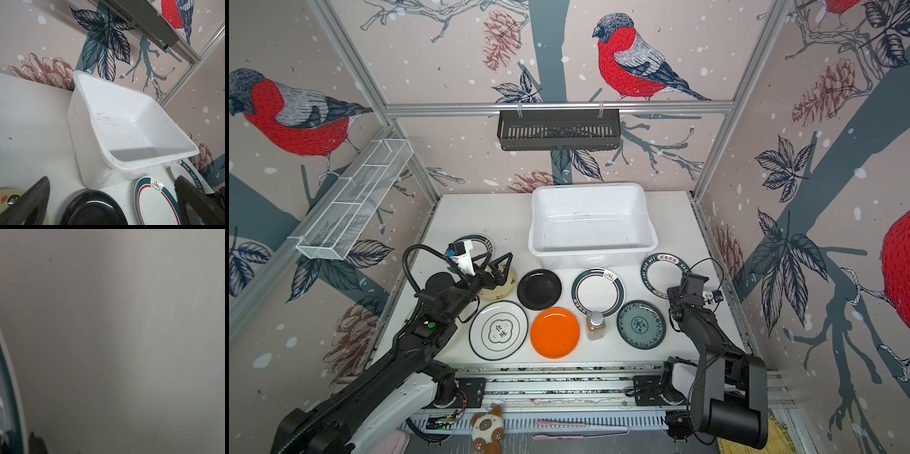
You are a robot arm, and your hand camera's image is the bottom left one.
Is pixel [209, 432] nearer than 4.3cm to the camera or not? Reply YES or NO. NO
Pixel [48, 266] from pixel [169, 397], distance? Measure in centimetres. Roughly 4.8cm.
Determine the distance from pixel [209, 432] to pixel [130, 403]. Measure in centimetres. Close to 2.0cm.
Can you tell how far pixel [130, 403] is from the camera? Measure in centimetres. I'd estimate 9.7cm.
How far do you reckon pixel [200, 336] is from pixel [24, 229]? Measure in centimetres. Around 5.7cm.
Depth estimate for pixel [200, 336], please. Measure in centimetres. 8.7cm, roughly.
